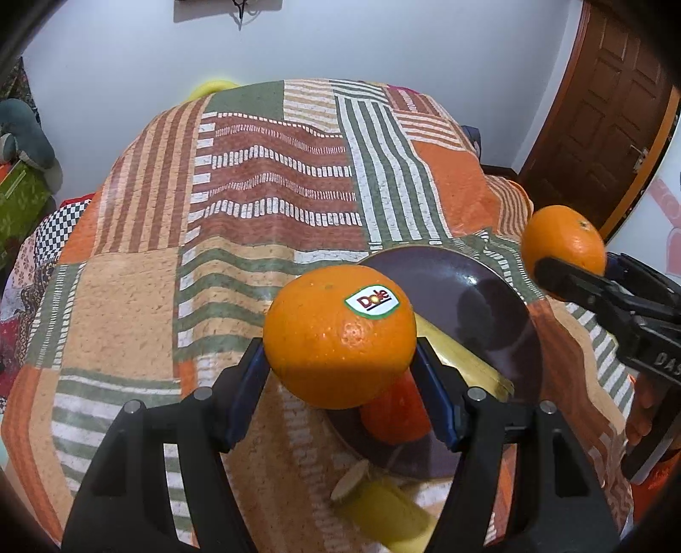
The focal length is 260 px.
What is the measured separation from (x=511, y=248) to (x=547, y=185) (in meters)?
1.90

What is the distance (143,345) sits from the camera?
159mm

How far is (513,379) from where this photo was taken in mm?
167

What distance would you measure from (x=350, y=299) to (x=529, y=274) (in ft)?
0.35

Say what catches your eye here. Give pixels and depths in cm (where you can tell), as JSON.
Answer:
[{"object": "patchwork striped bedspread", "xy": [272, 204], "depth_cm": 22.8}, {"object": "brown door", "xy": [605, 110]}, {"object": "Dole sticker", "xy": [373, 302], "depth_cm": 9.1}, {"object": "dark plate", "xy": [476, 293], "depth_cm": 21.3}]

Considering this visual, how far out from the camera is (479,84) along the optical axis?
1.04 meters

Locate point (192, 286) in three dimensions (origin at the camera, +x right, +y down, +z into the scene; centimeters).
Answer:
(-11.7, 0.9, 18.2)

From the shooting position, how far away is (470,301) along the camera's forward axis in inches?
8.25

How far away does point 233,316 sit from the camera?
0.17 metres

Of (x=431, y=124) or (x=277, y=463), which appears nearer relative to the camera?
(x=277, y=463)

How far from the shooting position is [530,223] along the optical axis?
0.394 ft

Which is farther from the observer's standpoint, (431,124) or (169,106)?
(169,106)

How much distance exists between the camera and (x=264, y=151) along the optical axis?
24.4 cm

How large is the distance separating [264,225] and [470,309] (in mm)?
193

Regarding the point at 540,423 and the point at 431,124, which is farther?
the point at 431,124

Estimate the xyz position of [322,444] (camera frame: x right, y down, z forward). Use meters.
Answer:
(-0.012, 0.108, 0.140)

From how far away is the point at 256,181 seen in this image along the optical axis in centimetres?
23.5

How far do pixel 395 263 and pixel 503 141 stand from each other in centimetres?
194.8
